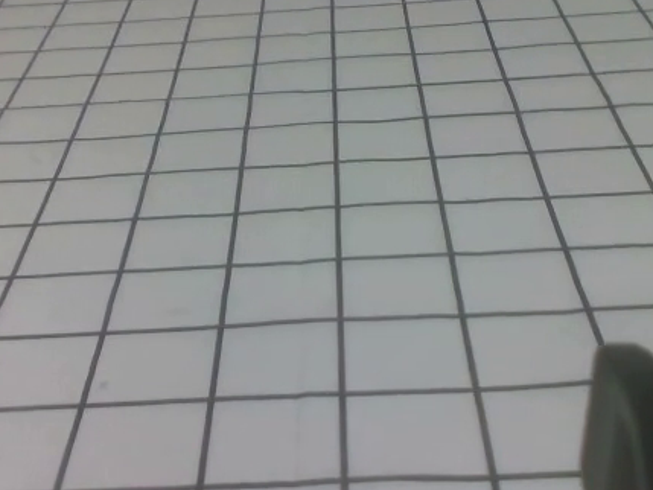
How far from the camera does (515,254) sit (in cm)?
39.6

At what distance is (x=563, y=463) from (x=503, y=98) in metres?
0.254

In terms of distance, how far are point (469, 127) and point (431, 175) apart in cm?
5.0

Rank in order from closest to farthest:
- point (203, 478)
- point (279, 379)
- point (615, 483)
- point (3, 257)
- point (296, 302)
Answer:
point (615, 483) < point (203, 478) < point (279, 379) < point (296, 302) < point (3, 257)

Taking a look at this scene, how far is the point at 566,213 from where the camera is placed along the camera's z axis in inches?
16.43

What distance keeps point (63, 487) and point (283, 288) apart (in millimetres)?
122

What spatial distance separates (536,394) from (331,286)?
98 millimetres

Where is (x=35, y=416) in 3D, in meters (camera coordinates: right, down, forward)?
(-0.107, 0.063, 0.337)

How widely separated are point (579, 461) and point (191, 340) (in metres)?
0.152

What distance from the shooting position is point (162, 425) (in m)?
0.329

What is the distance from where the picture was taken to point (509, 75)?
1.738ft

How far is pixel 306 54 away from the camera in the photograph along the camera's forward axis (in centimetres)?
57.0

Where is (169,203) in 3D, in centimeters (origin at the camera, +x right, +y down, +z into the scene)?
(-7.6, -2.0, 44.4)

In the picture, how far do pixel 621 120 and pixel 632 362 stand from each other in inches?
15.62

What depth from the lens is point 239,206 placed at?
43.8cm

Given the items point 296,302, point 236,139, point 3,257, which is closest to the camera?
point 296,302

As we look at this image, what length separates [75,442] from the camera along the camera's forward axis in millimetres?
325

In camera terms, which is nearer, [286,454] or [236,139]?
[286,454]

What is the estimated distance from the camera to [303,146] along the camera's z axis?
479 millimetres

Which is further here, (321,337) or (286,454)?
(321,337)

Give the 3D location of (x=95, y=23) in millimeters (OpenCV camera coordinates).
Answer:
(-160, -154, 633)

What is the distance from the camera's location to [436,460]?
30.9cm

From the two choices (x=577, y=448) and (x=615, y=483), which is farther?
(x=577, y=448)
